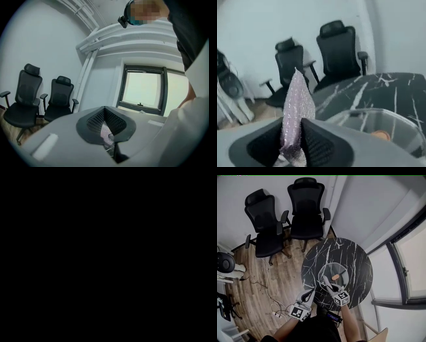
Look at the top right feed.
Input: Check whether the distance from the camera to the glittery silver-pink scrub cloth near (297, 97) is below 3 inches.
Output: nope
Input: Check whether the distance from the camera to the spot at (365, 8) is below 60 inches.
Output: yep
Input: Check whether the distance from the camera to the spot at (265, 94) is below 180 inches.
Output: yep
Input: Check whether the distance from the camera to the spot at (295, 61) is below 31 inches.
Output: nope
